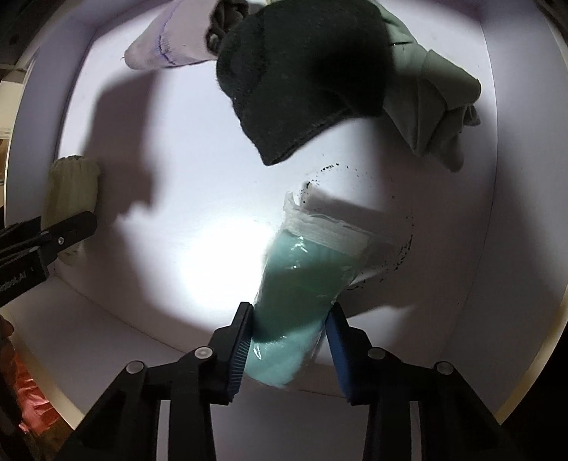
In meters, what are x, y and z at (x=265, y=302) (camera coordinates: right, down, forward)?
(-0.009, 0.032, 0.101)

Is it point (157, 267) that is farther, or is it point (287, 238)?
point (157, 267)

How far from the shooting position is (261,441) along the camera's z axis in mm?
93

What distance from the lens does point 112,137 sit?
13.7cm

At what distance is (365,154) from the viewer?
0.113 metres

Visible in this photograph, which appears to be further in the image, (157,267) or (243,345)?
(157,267)

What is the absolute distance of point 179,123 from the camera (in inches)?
4.95

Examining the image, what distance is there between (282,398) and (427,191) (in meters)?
0.157

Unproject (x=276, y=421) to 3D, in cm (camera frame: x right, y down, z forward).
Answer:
(-0.5, 11.8, 11.0)

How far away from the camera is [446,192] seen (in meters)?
0.108

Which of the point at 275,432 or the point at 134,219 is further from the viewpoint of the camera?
the point at 134,219

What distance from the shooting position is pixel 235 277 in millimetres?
135

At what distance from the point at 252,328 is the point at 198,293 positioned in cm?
5.3

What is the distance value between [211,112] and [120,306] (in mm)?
170

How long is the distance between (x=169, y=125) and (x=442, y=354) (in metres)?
0.242

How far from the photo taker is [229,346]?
76 millimetres

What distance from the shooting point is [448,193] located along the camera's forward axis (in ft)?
0.352
